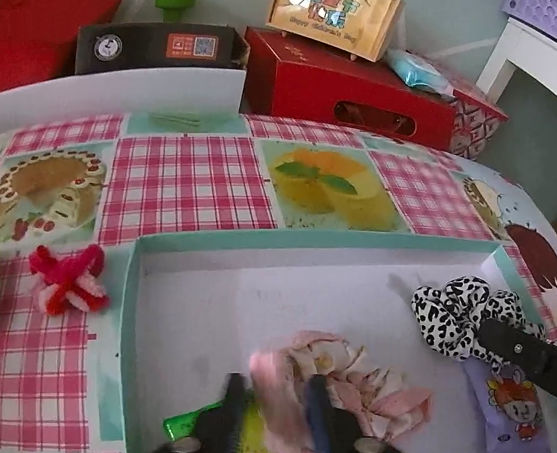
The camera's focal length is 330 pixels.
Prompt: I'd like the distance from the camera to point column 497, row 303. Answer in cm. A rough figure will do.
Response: Estimated at 17 centimetres.

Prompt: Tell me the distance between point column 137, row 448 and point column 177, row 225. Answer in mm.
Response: Somewhere around 141 millimetres.

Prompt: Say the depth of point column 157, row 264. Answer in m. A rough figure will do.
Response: Looks like 0.17 metres.

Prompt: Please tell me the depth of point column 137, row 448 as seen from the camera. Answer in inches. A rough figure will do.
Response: About 4 inches from the camera.

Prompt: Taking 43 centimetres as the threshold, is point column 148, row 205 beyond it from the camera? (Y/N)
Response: N.

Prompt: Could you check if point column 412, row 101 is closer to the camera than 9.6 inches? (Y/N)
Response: N.

